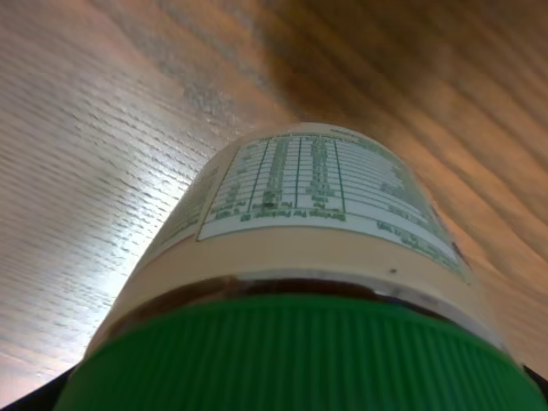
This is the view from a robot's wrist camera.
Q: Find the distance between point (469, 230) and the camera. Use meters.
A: 0.189 m
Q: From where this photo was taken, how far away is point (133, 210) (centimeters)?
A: 17.5 cm
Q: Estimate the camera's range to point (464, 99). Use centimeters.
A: 15.8 cm
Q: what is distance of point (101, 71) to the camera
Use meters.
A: 0.148 m
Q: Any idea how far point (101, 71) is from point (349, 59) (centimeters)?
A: 9.9 cm
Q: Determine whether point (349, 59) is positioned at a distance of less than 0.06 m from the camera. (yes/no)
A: no
